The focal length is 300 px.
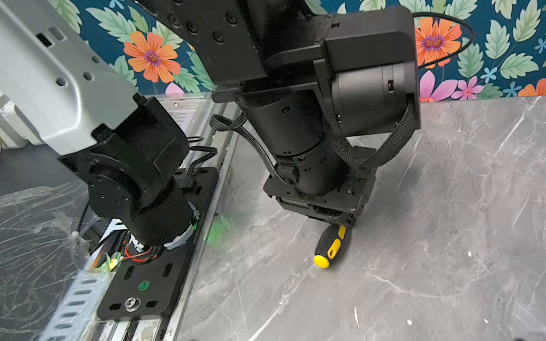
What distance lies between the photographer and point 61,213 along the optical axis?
48.5 cm

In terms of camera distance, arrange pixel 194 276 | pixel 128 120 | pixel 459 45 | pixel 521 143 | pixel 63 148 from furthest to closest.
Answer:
1. pixel 459 45
2. pixel 521 143
3. pixel 194 276
4. pixel 128 120
5. pixel 63 148

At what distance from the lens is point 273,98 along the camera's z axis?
8.40 inches

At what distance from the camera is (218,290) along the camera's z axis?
34.5 cm

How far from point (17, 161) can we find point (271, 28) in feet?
1.861

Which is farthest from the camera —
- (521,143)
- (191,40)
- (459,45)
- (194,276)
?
(459,45)

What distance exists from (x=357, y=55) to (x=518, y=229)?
0.988 feet

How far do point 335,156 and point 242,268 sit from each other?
0.579 ft

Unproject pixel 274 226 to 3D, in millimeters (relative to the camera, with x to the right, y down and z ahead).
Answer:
(6, 66, 388)

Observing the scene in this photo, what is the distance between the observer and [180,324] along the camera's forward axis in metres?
0.328

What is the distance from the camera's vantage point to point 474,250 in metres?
0.299

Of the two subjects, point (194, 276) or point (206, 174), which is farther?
point (206, 174)

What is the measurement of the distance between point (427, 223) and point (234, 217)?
24.6cm

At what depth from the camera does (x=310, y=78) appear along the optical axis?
0.196 metres

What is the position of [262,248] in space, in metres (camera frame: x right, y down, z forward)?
(-0.008, 0.087, 0.371)

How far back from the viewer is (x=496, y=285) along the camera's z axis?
0.871 feet

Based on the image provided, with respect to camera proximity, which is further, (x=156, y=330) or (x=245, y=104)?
(x=156, y=330)

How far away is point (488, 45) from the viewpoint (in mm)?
482

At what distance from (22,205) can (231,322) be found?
364 millimetres

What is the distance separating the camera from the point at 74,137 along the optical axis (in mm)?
282

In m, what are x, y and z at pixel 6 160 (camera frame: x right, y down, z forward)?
(-0.407, -0.013, 0.607)

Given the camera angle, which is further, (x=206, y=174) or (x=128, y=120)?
(x=206, y=174)

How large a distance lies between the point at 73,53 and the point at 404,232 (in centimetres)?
34.3
